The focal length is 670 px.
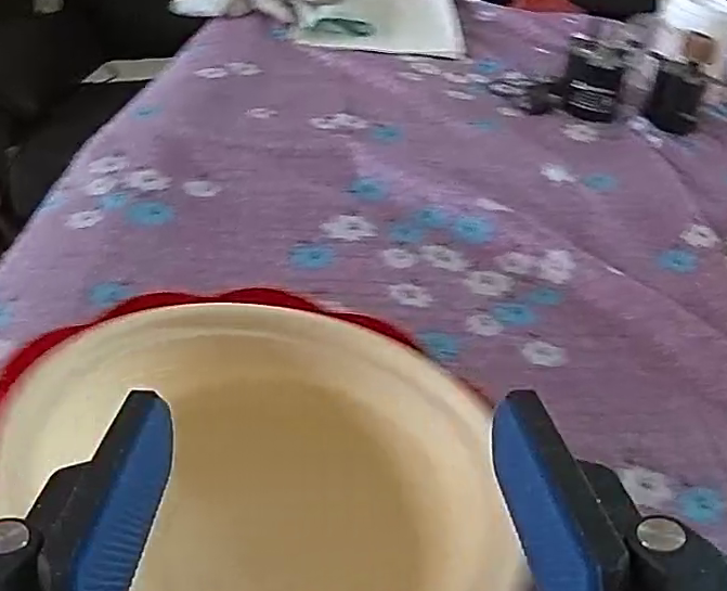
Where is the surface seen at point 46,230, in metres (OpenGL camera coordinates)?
(-0.187, 0.035, -0.360)

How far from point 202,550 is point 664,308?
275mm

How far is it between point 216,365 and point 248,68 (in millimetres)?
412

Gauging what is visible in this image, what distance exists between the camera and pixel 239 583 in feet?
0.606

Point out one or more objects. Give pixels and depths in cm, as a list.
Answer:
- cream plastic bowl (302,505): 20.7 cm
- purple floral cloth (445,203): 41.8 cm
- folded cloth (390,20): 69.7 cm

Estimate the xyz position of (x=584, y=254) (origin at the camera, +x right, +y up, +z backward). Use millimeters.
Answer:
(131, 23, -380)

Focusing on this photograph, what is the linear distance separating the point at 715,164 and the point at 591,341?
284 mm

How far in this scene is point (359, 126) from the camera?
1.657 ft

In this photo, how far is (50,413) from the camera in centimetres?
17.3

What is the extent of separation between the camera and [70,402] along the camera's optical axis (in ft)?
0.588

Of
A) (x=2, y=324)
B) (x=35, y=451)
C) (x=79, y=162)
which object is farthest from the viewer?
(x=79, y=162)

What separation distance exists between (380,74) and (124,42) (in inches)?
45.95

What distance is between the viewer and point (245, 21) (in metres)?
0.649

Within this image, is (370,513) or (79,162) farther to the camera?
(79,162)

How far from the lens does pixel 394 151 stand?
47.2 centimetres

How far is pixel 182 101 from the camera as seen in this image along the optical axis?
0.494 m

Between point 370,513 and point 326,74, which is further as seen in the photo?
point 326,74

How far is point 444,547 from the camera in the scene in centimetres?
19.1
